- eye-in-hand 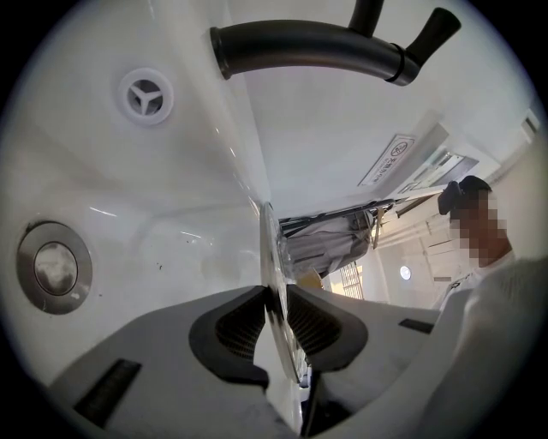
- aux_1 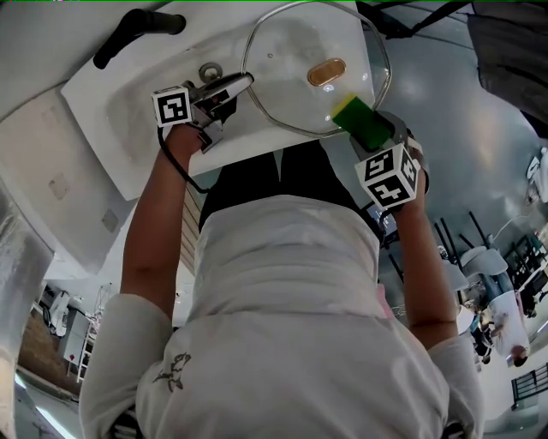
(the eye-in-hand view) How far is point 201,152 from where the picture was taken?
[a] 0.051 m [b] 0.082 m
[b] 0.082 m
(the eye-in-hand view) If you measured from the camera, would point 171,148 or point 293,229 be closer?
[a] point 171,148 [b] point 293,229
[a] point 171,148
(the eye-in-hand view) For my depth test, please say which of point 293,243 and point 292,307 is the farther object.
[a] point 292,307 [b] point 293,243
[b] point 293,243
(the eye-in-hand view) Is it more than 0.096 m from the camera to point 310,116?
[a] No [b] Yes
[b] Yes
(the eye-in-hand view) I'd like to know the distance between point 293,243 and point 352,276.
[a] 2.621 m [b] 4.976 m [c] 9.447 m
[b] 4.976 m
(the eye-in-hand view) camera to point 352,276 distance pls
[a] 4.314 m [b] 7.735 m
[a] 4.314 m
